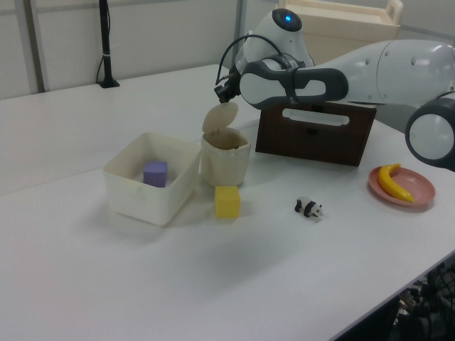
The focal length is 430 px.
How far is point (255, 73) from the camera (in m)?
0.876
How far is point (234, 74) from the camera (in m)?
1.063
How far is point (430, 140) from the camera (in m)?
0.619
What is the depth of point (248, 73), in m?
0.887
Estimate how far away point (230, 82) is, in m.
1.088
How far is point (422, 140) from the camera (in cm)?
62.9
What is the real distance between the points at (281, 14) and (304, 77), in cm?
19.2
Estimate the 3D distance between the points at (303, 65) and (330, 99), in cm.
16.9
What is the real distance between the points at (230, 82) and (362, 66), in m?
0.415
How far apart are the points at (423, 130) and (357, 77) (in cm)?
17.1
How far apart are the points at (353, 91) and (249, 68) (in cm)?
22.9
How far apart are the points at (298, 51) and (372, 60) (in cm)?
21.6
